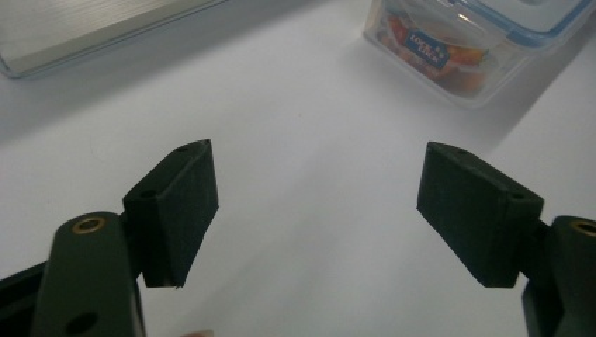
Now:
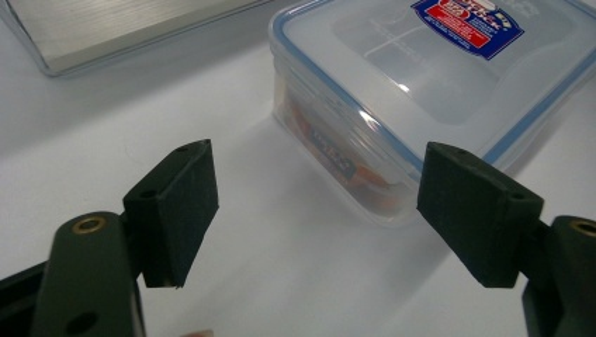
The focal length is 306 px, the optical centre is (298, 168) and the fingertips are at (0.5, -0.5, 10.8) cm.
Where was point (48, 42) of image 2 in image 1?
[8, 43]
